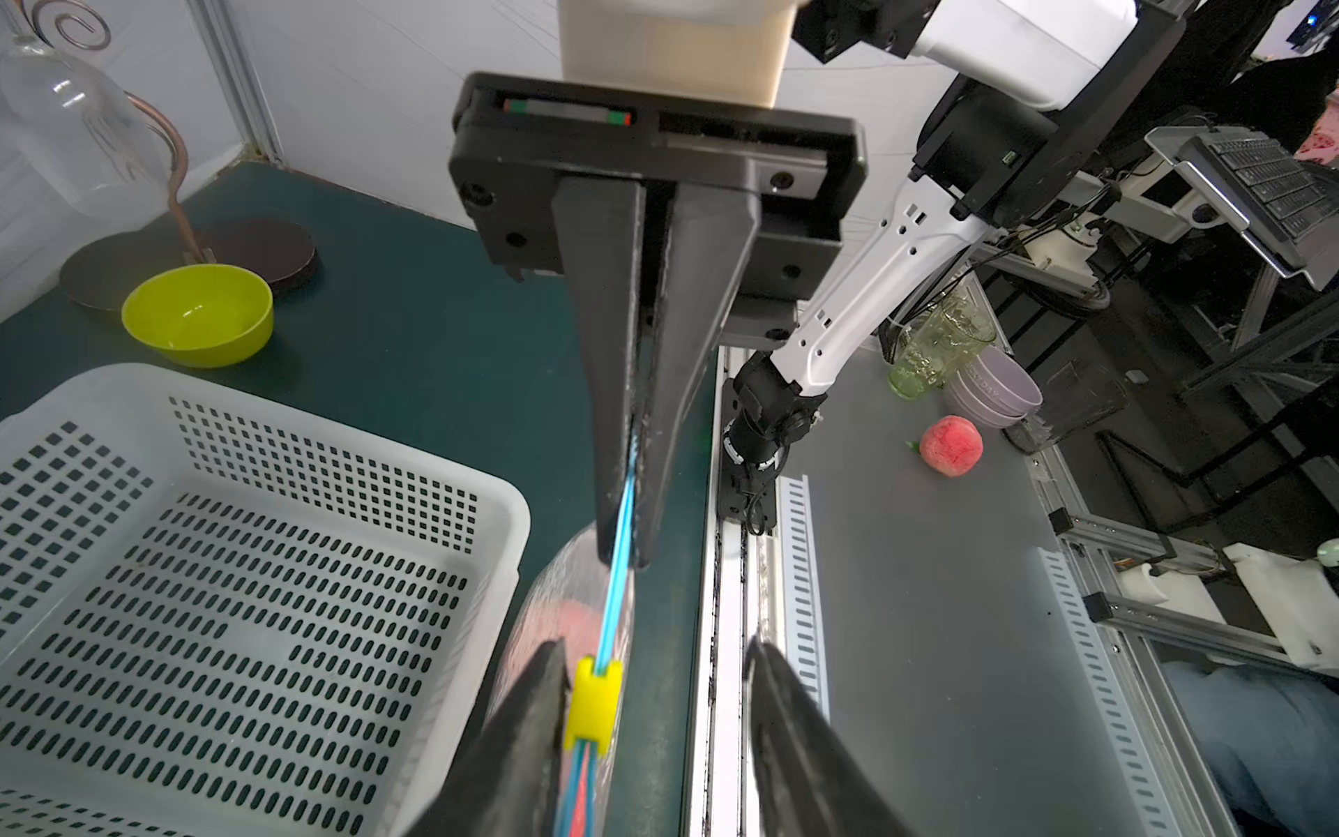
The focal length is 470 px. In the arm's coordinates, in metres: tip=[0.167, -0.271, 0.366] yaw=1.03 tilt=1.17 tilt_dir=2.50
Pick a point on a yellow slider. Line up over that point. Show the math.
Yellow slider: pixel (595, 698)
Where the gripper would land: (550, 777)
Error right in the image ≈ -0.013 m (measured parallel to the ground, though from here the point appears right of the landing spot)
Error up in the image ≈ -0.005 m (measured parallel to the ground, though from here the point appears above the landing spot)
Image right, in the arm's axes = (cos(yaw), sin(yaw)) = (cos(1.03), sin(1.03)) = (0.515, 0.857)
Image up, in the arm's axes = (-sin(yaw), cos(yaw)) = (-0.857, 0.515)
Move = error right × image right + error up × image up = -0.013 × (0.515, 0.857) + (-0.005) × (-0.857, 0.515) = (-0.002, -0.014) m
New position = tip + move = (0.167, -0.271) + (-0.002, -0.014) = (0.165, -0.285) m
Length of the move = √((-0.002)² + (-0.014)²) = 0.014 m
Lined up to begin with (within 0.02 m)? 0.014 < 0.02, so yes
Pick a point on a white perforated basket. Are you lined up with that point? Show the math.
White perforated basket: pixel (477, 499)
Where the gripper would land: (550, 777)
Error right in the image ≈ -0.089 m
Error up in the image ≈ 0.166 m
Image right, in the arm's axes = (cos(yaw), sin(yaw)) = (cos(1.03), sin(1.03)) = (0.515, 0.857)
Image up, in the arm's axes = (-sin(yaw), cos(yaw)) = (-0.857, 0.515)
Move = error right × image right + error up × image up = -0.089 × (0.515, 0.857) + 0.166 × (-0.857, 0.515) = (-0.188, 0.009) m
New position = tip + move = (0.167, -0.271) + (-0.188, 0.009) = (-0.021, -0.262) m
Length of the move = √((-0.188)² + 0.009²) = 0.188 m
Lined up (within 0.02 m)? 0.188 ≥ 0.02, so no
